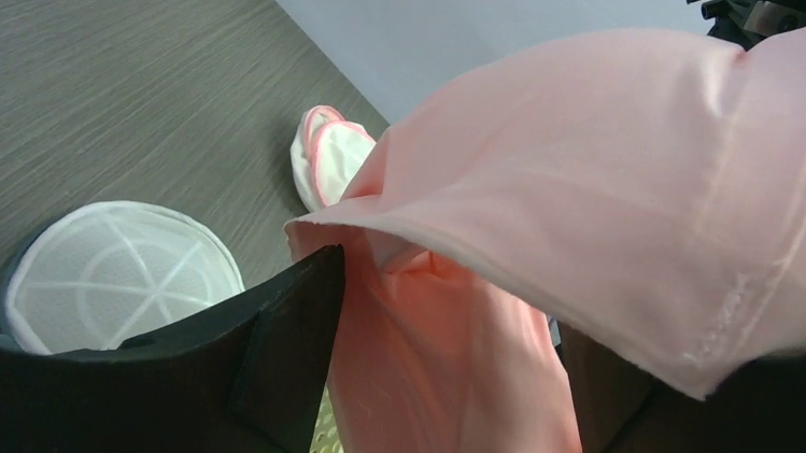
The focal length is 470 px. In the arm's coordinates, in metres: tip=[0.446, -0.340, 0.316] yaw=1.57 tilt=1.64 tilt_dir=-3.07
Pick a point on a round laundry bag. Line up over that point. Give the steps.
Round laundry bag: at (126, 267)
Going straight down, the gripper lands at: (103, 451)
Error right in the image ≈ -0.045 m (measured in the arm's xy plane; from this camera angle, the point appears right of the landing spot)
Error up in the image ≈ 0.112 m
Image right, in the arm's axes = (cos(yaw), sin(yaw)) = (cos(1.57), sin(1.57)) = (0.001, 1.000)
Image up, in the arm's axes = (-sin(yaw), cos(yaw)) = (-1.000, 0.001)
Move = error right * image right + error up * image up = -0.045 * (0.001, 1.000) + 0.112 * (-1.000, 0.001) = (-0.112, -0.045) m
Goal = tip + move = (0.446, -0.340) + (-0.112, -0.045) = (0.334, -0.385) m
Length of the move = sqrt((-0.112)^2 + (-0.045)^2) = 0.121 m
Lined up before the move (within 0.02 m)? 0.121 >= 0.02, so no
